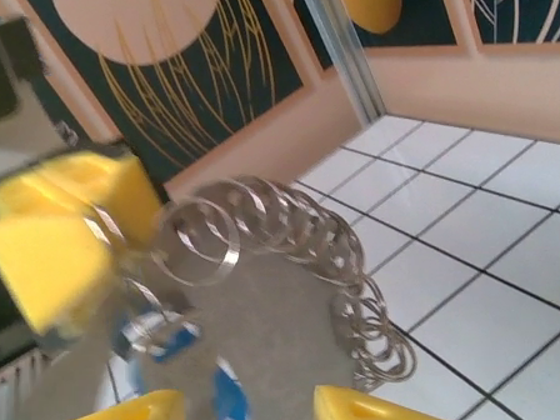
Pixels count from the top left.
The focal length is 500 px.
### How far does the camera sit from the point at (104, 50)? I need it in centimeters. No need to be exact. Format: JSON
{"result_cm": 72}

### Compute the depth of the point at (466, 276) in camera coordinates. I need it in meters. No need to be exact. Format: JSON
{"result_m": 0.50}

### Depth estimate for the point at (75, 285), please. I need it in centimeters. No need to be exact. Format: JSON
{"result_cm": 12}

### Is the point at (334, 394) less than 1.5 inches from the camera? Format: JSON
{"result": false}

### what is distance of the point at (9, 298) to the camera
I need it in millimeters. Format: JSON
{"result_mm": 177}

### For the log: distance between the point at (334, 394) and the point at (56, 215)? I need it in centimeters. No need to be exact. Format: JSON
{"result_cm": 8}

